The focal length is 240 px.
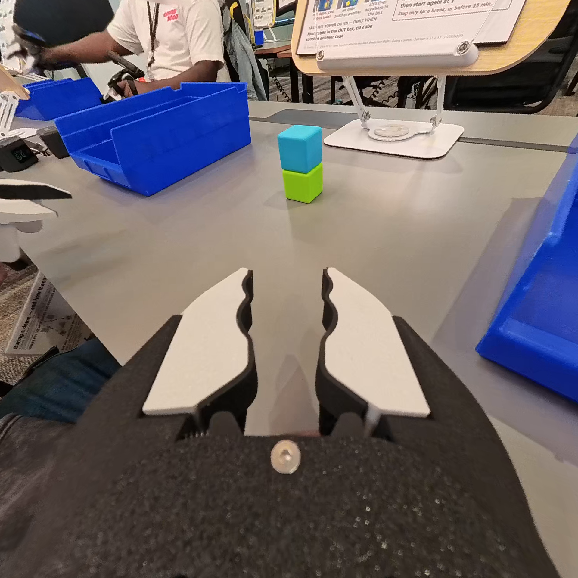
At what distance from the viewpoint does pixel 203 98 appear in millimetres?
406

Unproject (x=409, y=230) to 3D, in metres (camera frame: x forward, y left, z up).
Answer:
(0.279, -0.139, 0.067)

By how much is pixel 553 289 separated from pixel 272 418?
252 millimetres

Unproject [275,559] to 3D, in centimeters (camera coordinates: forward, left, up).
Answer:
(3.8, 0.2, -4.2)

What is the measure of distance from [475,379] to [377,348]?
13.8cm

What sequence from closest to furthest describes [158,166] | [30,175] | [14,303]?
1. [158,166]
2. [30,175]
3. [14,303]

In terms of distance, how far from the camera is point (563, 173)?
17.8 centimetres

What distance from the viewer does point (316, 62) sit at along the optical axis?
387 mm

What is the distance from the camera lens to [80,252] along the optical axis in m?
0.322

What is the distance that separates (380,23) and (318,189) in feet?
0.755

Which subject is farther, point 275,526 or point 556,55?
point 556,55

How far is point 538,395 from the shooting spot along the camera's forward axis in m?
0.154

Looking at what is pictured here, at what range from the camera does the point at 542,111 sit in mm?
2308

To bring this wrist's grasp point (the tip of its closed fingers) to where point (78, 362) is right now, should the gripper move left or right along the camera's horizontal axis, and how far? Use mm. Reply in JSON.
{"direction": "left", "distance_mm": 308}

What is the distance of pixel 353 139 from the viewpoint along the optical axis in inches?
18.82

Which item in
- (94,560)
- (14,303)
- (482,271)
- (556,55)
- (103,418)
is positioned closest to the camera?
(94,560)

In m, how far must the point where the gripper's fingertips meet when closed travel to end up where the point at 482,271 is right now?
0.201

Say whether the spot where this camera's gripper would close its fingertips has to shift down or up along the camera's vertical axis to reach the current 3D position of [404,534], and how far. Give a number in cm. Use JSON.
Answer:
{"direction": "down", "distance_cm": 5.0}

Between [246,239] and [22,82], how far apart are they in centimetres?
233.7

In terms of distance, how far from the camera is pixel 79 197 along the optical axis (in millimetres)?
442

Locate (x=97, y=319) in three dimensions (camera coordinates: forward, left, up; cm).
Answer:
(23.9, 18.9, -3.0)

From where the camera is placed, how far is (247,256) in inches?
11.00

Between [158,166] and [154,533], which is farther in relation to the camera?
[158,166]

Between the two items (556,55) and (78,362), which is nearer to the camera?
(78,362)

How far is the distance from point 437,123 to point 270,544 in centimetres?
58.7

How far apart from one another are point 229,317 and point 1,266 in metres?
0.356

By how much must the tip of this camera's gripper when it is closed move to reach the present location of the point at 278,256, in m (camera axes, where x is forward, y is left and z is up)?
(0.130, 0.012, 0.027)
